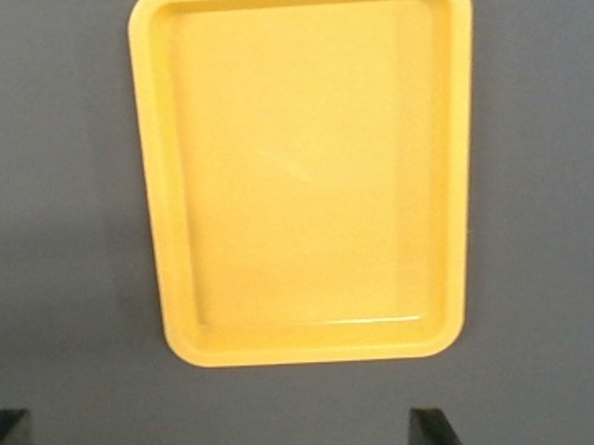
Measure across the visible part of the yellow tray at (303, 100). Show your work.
True span ≈ 26.8 cm
Edges: (145, 176), (467, 159)
Apparent span = √((467 − 145)² + (176 − 159)²) = 322 px
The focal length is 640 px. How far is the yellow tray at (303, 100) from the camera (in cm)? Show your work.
Depth = focal length × true span / apparent span = 640 × 26.8 / 322 = 53.3 cm
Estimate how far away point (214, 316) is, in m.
0.603
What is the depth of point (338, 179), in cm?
56.2
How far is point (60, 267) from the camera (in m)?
0.597
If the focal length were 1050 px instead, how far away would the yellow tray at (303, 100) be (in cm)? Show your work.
Depth = focal length × true span / apparent span = 1050 × 26.8 / 322 = 87.4 cm
